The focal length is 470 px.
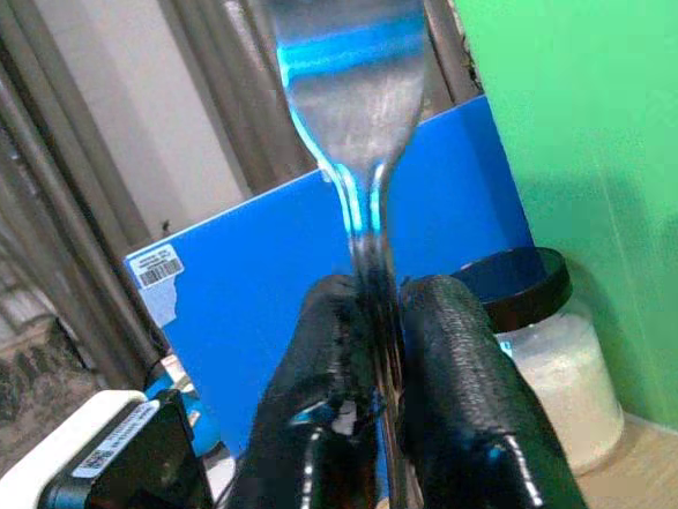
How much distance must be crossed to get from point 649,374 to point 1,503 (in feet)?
1.28

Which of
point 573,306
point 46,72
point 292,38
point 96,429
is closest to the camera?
point 292,38

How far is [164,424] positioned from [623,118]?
0.962 feet

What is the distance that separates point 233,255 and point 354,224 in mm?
313

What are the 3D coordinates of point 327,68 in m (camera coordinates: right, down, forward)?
(-0.002, -0.041, 0.101)

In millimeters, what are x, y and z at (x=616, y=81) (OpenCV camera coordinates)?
(164, -102, 268)

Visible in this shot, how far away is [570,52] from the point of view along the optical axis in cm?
28.5

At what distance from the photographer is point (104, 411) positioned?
0.15 meters

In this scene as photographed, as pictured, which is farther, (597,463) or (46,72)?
(46,72)

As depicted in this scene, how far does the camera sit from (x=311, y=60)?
10.2 centimetres

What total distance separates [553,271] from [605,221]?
0.166 feet

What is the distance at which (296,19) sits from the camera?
4.03 inches

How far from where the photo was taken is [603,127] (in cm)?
28.9

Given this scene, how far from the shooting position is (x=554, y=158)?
1.092ft

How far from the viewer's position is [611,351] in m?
0.36

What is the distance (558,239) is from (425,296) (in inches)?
12.58

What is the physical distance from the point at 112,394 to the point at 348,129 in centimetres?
12.6

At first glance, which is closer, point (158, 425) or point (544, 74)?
point (158, 425)

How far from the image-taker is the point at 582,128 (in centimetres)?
30.1

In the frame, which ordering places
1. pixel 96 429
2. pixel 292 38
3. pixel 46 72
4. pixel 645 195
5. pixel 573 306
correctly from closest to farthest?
pixel 292 38 → pixel 96 429 → pixel 645 195 → pixel 573 306 → pixel 46 72

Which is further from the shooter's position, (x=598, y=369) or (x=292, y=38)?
(x=598, y=369)

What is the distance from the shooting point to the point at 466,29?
35.3 cm

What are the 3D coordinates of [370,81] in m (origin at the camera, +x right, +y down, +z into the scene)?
(0.007, -0.037, 0.099)
